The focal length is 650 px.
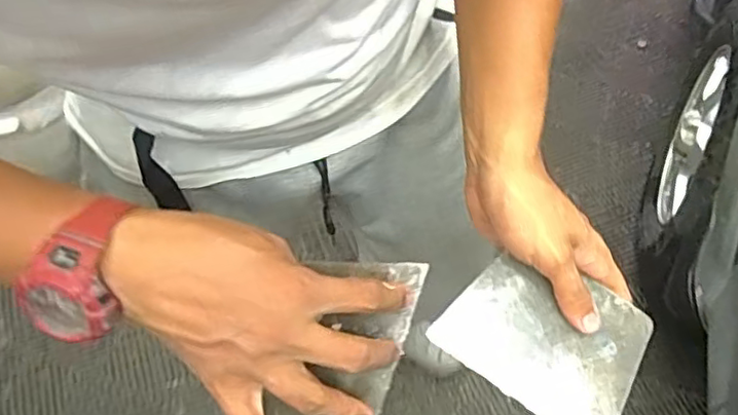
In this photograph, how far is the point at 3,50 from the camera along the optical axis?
1.092 feet

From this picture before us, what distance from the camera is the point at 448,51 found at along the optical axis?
62.7cm

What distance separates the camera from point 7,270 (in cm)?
37.1

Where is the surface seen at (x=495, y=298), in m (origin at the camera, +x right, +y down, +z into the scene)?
(0.092, 0.063, 0.450)

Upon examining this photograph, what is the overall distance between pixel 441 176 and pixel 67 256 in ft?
1.31

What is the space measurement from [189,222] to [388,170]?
11.77 inches

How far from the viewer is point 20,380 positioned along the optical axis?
4.464ft

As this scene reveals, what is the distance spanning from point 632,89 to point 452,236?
4.091ft

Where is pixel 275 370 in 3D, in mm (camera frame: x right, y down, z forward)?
(-50, 93, 385)

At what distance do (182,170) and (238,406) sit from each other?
277 millimetres

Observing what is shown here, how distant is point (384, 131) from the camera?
2.047 feet

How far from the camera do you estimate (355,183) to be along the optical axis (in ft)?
2.17

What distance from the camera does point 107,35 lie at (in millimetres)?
334

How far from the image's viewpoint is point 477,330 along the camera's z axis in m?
0.45

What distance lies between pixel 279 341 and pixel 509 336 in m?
0.16

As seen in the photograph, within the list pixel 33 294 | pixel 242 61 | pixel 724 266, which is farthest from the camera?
pixel 724 266

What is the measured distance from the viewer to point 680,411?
4.082 feet

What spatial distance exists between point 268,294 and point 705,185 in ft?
2.83

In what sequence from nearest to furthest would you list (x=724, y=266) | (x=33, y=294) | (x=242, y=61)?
(x=33, y=294)
(x=242, y=61)
(x=724, y=266)

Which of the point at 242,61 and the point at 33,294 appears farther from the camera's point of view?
the point at 242,61

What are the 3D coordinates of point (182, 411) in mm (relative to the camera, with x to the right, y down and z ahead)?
(-346, 388, 1315)
